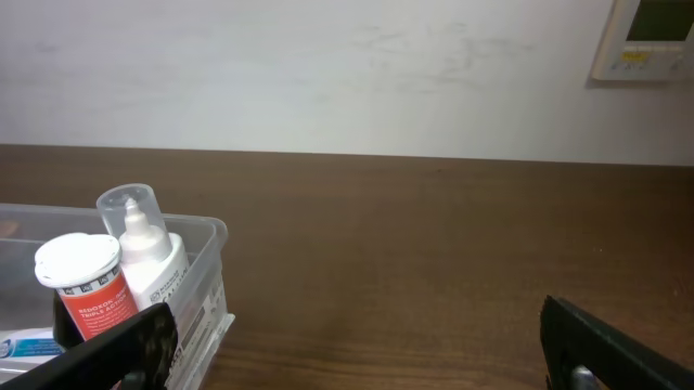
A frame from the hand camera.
the white bottle along-axis offset from fingertips = 10.9 centimetres
measured fingertip distance to the bin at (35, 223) = 31.5 centimetres
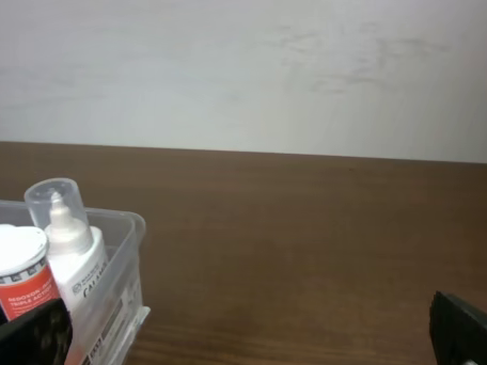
the white bottle along-axis offset from fingertips = 11.2 centimetres
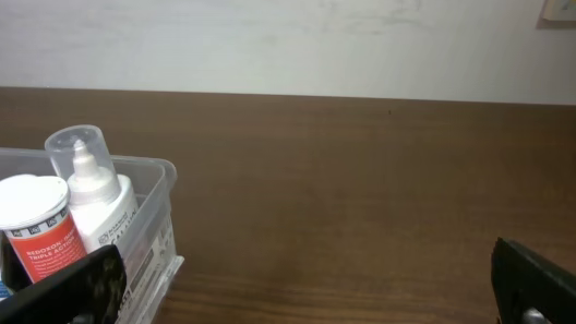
the white bottle along-axis offset from fingertips = 10.9 centimetres
